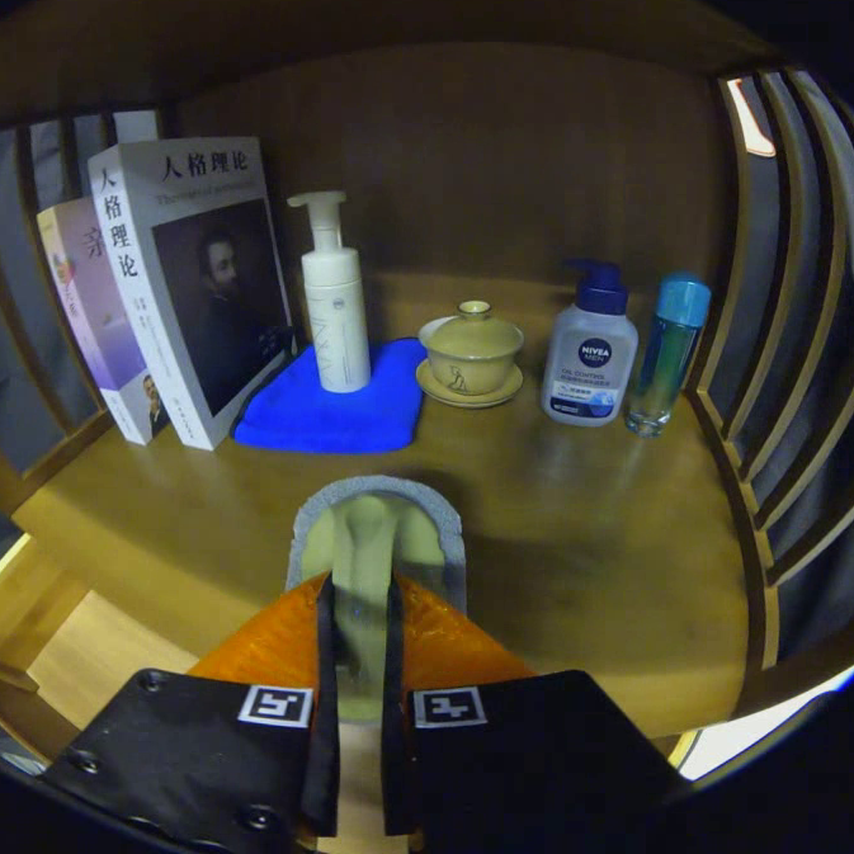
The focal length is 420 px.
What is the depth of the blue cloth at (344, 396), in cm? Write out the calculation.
Physical size ≈ 13.4 cm
Opposite edges: (253, 396), (421, 396)
Size in the image = 421 − 253 = 168 px
Distance from the camera = focal length × physical size ÷ size in the image = 420 × 13.4 ÷ 168 = 33.5 cm
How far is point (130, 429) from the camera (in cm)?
32.3
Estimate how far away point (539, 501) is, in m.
0.241
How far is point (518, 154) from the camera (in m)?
0.255
